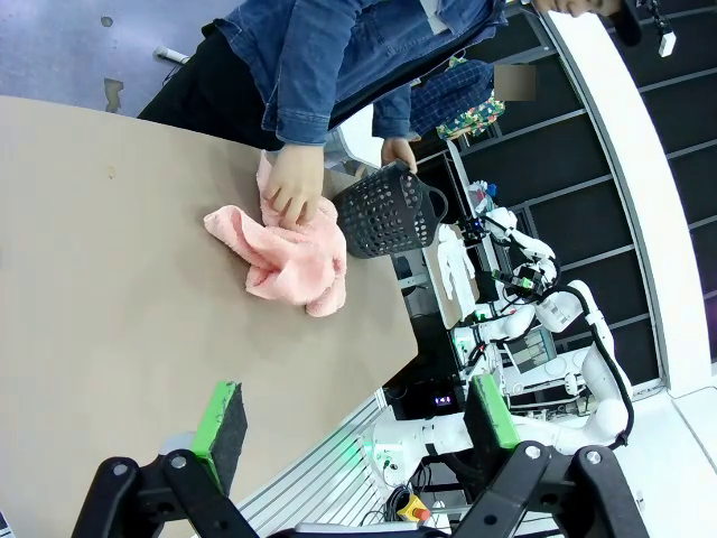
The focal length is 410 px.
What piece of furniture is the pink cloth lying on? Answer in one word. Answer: Table
Where along the depth axis is pixel (595, 233), counting from the camera? Measure in cm. Answer: The camera is 381.0 centimetres from pixel (595, 233).
What's the camera's distance to the bunched towel at (290, 253)? Measure in cm. Answer: It's roughly 69.8 centimetres from the lens.
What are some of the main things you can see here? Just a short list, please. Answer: Table, pink towel, dark basket, person, robot arms
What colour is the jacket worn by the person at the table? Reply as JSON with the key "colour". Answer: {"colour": "blue"}
